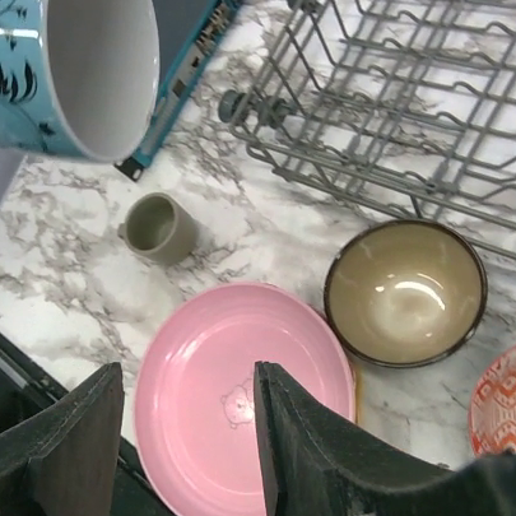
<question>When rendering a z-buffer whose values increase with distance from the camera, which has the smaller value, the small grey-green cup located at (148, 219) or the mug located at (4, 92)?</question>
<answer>the mug</answer>
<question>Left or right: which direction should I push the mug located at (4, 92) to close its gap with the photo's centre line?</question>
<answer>right</answer>
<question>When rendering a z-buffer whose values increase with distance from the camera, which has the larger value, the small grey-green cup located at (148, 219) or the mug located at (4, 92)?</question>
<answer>the small grey-green cup</answer>
